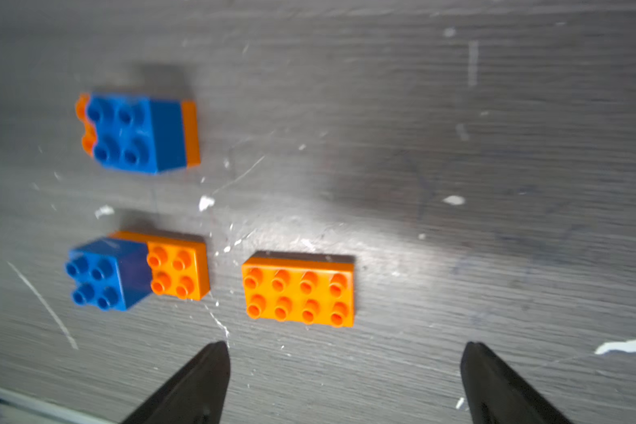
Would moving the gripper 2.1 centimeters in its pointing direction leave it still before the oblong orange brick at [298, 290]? yes
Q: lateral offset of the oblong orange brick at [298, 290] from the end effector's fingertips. left: 3.0 centimeters
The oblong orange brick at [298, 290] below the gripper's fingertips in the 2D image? no
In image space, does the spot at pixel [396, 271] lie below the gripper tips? no
